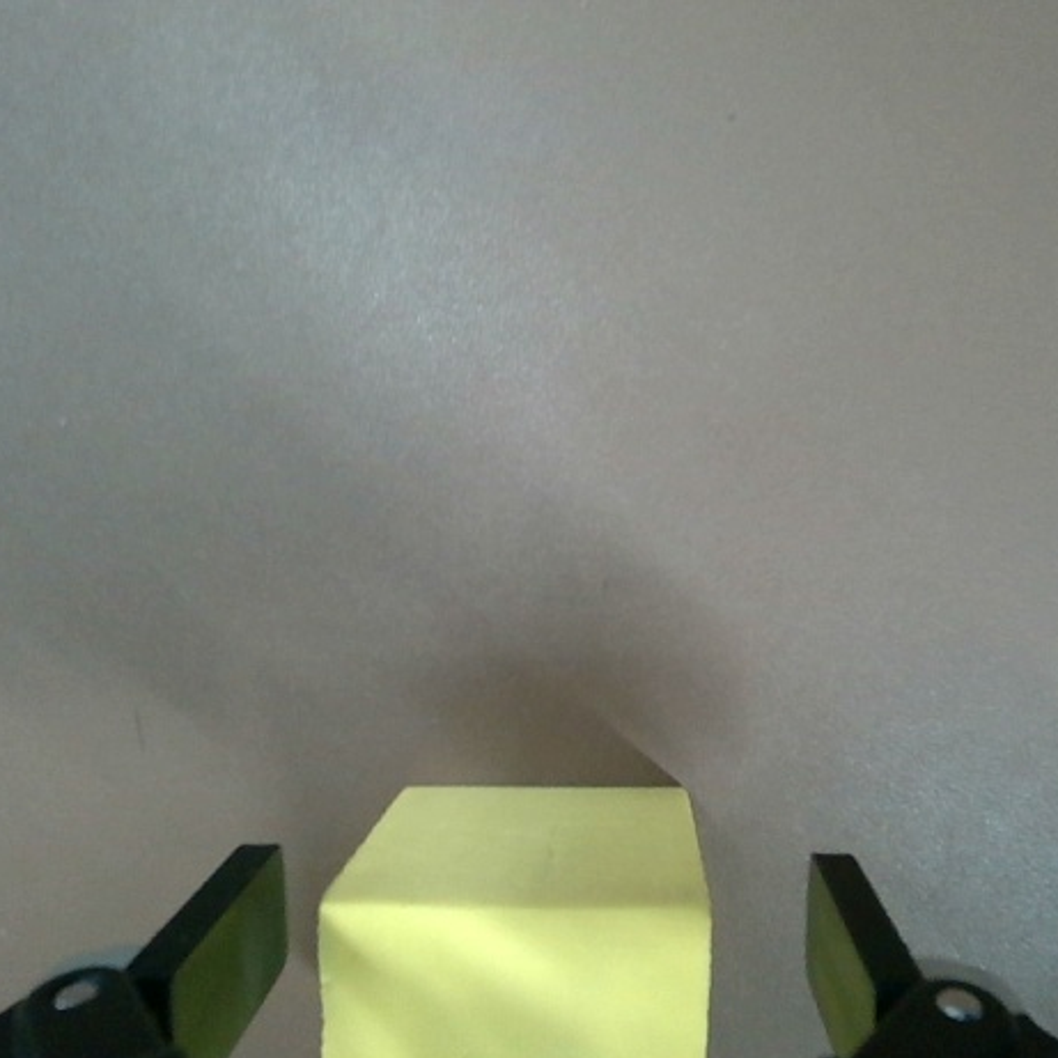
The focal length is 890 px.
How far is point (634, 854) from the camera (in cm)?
16.2
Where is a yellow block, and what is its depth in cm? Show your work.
Location: (517, 930)
Edge pixels: (322, 944), (708, 944)
Apparent size = 708 − 322 = 386 px
True size ≈ 6.2 cm
Depth = focal length × true size ÷ apparent size = 890 × 6.2 ÷ 386 = 14.3 cm
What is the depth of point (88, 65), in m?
0.194
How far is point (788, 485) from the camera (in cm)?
19.7
